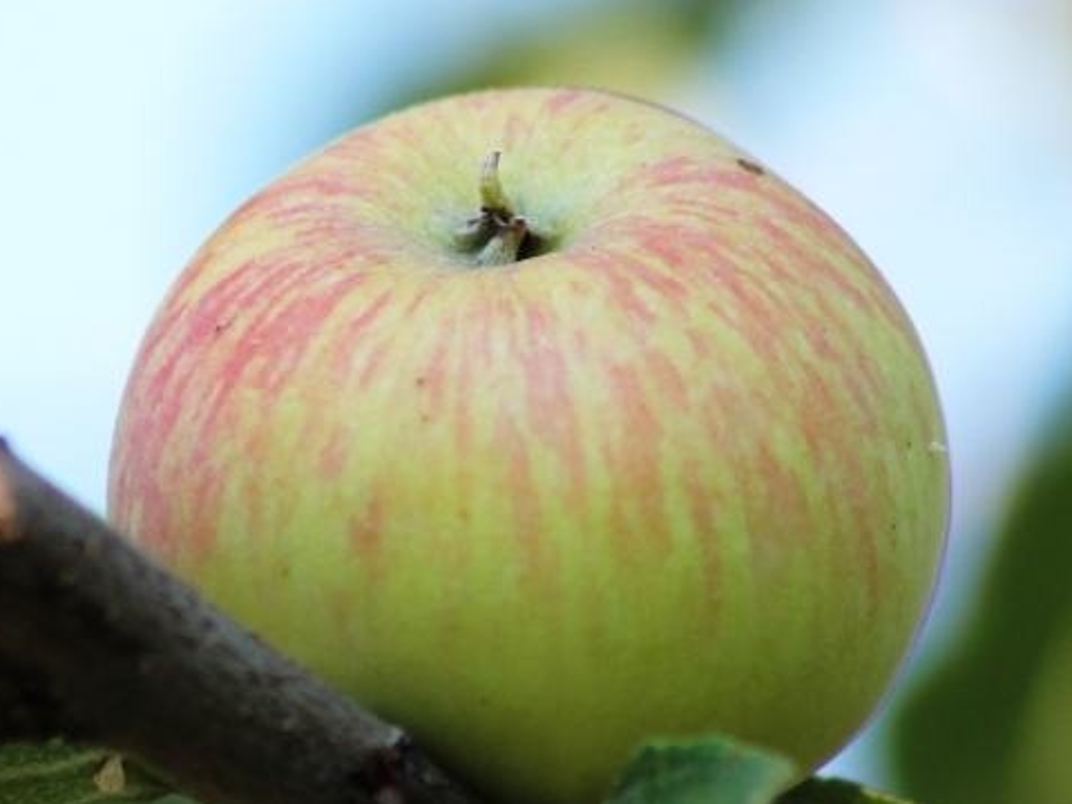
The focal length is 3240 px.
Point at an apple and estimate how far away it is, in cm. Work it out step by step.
Pixel: (548, 441)
Endpoints: (150, 331), (939, 550)
Apparent span = sqrt((939 - 150)^2 + (550 - 331)^2) = 819 px
Physical span ≈ 7.3 cm
Distance from the camera = focal length * physical span / apparent span = 3240 * 7.3 / 819 = 28.9 cm
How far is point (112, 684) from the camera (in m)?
0.255
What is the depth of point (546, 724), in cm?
28.5
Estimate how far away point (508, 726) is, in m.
0.285
